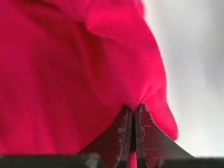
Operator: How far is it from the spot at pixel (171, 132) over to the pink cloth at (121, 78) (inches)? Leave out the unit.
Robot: 3.6
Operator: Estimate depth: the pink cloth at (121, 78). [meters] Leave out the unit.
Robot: 0.152
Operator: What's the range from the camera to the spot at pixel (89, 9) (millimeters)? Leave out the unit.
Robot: 163
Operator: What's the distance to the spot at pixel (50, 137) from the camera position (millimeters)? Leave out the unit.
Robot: 198
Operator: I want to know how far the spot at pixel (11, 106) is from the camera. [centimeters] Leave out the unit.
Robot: 18.7
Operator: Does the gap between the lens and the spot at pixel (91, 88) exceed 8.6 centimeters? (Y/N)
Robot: Y.
